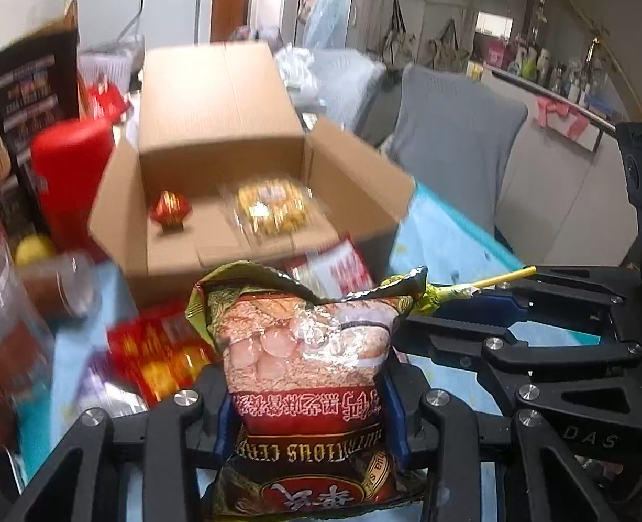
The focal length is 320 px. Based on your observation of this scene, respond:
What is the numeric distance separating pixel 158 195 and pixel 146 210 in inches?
1.08

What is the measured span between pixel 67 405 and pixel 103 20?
106.8 centimetres

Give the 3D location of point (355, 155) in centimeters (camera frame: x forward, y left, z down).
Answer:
(34.4, -3.9, -11.7)

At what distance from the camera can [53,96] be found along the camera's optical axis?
0.819ft

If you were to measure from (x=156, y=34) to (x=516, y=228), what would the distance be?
192.9 cm

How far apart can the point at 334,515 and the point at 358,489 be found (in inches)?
0.82

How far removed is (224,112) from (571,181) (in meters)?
1.60

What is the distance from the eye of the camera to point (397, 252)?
0.39 meters

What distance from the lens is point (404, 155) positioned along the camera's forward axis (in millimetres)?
1002

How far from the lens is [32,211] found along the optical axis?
276mm

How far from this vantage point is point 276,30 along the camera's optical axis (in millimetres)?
698

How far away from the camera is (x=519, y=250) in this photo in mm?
1606

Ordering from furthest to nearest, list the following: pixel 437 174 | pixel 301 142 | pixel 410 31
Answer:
pixel 410 31
pixel 437 174
pixel 301 142

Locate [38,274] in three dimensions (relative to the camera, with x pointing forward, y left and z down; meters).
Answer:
(0.207, 0.255, 0.015)

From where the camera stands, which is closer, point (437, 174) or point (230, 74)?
point (230, 74)

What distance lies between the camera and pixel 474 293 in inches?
5.43

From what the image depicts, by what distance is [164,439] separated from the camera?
6.0 cm

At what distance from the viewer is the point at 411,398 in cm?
8.0

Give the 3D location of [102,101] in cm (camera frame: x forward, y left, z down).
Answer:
(41.8, 38.3, -28.0)

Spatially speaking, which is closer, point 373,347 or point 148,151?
point 373,347

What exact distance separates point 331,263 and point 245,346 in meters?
0.16

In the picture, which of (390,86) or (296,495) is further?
(390,86)

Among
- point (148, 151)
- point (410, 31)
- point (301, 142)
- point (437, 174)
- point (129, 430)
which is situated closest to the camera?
point (129, 430)
